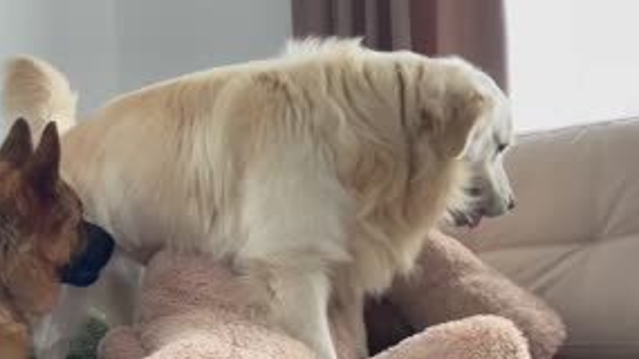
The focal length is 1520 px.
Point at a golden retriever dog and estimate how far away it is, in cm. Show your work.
Pixel: (283, 171)
Opposite edges: (72, 180), (498, 162)
Size in pixels = √((498 − 72)² + (180 − 162)²) = 426 px
Real size ≈ 72.9 cm
Distance = focal length × real size ÷ size in pixels = 1520 × 72.9 ÷ 426 = 260.1 cm
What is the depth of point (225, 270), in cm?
256.9
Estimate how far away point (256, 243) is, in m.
2.531
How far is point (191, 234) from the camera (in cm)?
264.5
